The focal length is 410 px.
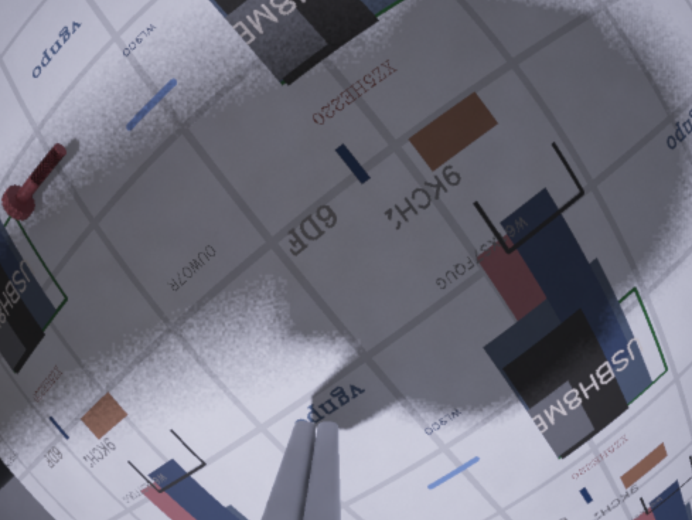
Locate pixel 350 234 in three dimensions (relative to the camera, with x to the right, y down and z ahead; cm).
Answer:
(0.1, -0.8, 12.4)

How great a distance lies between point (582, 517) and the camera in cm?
14.2

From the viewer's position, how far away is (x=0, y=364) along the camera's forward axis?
0.141 metres

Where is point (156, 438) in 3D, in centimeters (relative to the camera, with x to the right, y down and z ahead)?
(-7.7, 7.1, 14.1)

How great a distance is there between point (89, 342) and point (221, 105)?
101mm

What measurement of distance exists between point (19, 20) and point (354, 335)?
19.1cm

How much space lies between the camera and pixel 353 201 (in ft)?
0.401

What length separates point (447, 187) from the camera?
120 mm

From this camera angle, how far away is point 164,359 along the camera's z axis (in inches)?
5.29

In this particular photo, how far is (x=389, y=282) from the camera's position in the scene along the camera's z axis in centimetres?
12.6

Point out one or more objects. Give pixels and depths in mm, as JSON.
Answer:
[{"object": "bolt", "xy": [21, 197], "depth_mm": 116}]

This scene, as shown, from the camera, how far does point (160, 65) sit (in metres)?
0.117

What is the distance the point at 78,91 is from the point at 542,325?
0.185 meters

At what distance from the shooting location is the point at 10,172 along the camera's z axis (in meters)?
0.125

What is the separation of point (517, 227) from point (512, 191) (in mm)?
11
